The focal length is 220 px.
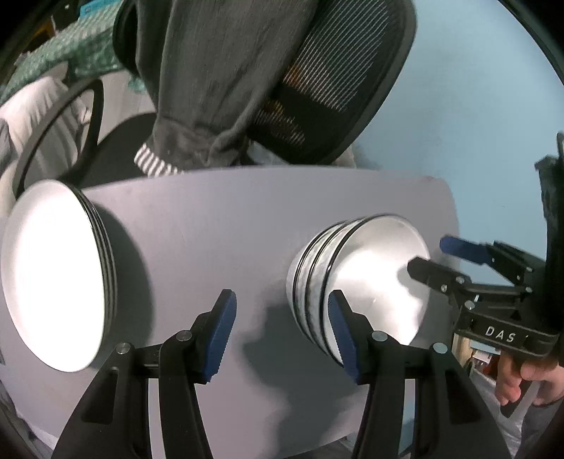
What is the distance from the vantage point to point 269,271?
0.19 metres

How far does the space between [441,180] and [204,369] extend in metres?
0.41

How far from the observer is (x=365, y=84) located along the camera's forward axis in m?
0.16

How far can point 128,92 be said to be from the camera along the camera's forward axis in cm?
68.6

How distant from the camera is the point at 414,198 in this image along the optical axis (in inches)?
10.08

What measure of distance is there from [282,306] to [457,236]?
0.33 m

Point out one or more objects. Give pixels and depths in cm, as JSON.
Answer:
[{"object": "draped chair", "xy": [317, 88], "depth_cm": 21.1}, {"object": "grey table", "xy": [219, 219], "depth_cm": 17.7}]

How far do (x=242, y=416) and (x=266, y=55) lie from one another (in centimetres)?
40.1

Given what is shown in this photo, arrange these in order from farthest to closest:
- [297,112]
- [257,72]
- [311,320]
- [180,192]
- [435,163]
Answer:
[435,163] → [297,112] → [257,72] → [180,192] → [311,320]

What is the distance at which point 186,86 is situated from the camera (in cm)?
24.7

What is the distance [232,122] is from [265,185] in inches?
6.93

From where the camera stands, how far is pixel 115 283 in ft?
0.41

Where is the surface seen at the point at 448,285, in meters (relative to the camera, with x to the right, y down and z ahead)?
(0.129, 0.036, 0.125)

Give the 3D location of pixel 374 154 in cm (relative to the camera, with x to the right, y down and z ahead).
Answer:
(23.4, -20.4, 46.9)

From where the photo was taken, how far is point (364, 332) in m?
0.08

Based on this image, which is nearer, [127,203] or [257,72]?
[127,203]

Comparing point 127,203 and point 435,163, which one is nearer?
point 127,203

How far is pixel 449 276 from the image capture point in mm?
126
